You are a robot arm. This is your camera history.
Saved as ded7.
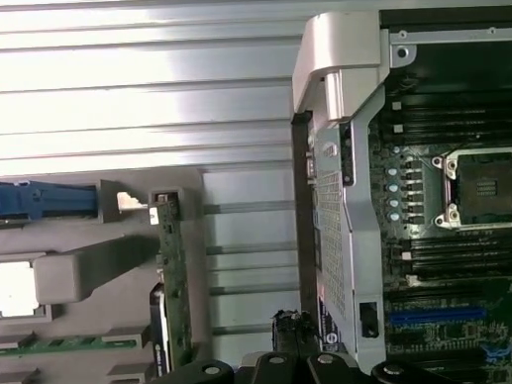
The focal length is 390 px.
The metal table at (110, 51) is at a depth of 0.383m.
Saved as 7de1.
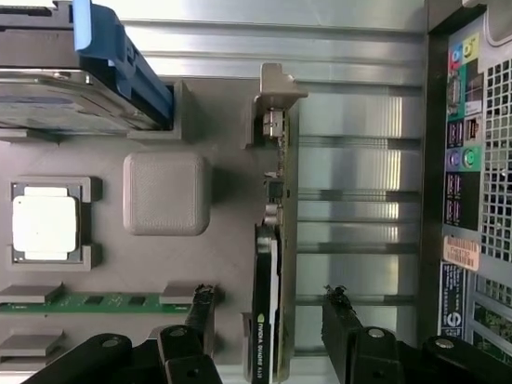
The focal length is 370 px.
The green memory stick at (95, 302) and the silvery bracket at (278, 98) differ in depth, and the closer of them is the silvery bracket.
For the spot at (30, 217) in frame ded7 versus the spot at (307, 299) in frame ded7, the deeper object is the spot at (307, 299) in frame ded7.
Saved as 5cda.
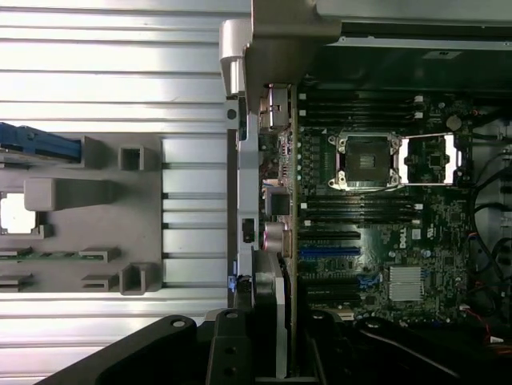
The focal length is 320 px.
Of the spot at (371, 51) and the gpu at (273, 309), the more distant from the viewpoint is the spot at (371, 51).
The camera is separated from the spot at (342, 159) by 0.399m.
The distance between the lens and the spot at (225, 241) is 0.418m.
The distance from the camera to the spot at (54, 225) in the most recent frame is 0.406m.
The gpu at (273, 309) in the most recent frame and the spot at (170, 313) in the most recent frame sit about 0.345m from each other.
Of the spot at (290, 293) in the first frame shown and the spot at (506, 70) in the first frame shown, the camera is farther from the spot at (290, 293) in the first frame shown.
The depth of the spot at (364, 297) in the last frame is 0.409m.
